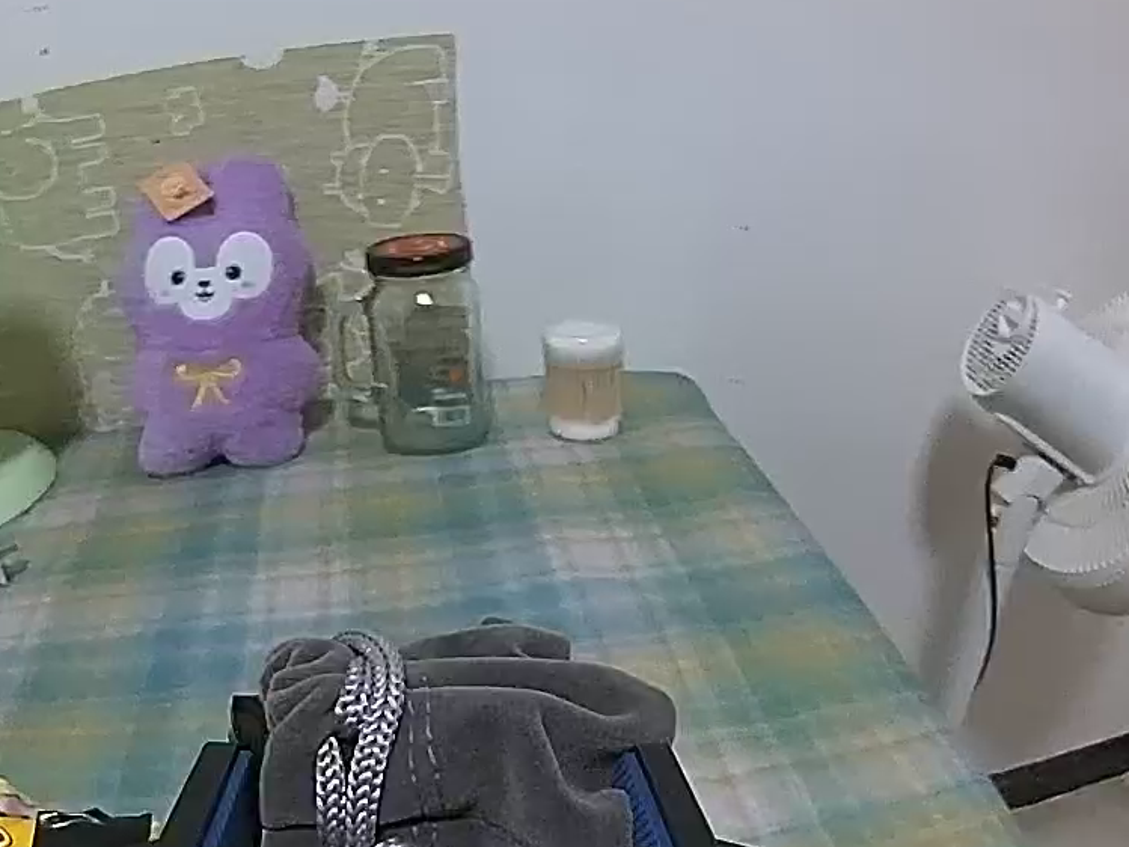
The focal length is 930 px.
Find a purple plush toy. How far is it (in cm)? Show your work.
Location: (213, 281)
Edges: (133, 323), (301, 306)
Apparent span = sqrt((301 - 133)^2 + (323 - 306)^2) = 169 px
Physical span ≈ 12.0 cm
Distance = focal length * physical span / apparent span = 930 * 12.0 / 169 = 66.0 cm
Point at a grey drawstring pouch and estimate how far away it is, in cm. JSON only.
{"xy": [514, 736], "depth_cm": 11.1}
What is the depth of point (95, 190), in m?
0.645
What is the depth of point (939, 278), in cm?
72.5
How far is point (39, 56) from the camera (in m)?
0.586
